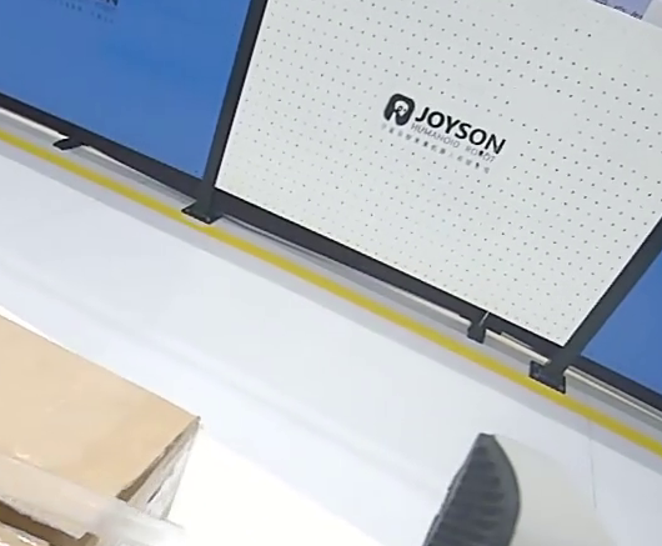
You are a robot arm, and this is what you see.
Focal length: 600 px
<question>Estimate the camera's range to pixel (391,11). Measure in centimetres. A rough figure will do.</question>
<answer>Somewhere near 226 cm.</answer>
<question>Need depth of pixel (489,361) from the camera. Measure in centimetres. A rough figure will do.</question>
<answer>About 231 cm from the camera.</answer>
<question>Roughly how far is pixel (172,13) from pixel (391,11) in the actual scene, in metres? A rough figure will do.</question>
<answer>Just about 0.73 m.</answer>
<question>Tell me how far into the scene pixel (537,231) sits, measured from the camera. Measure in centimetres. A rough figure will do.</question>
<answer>Its depth is about 235 cm.</answer>
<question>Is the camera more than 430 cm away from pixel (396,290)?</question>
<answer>no</answer>
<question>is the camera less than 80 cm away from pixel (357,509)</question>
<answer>no</answer>
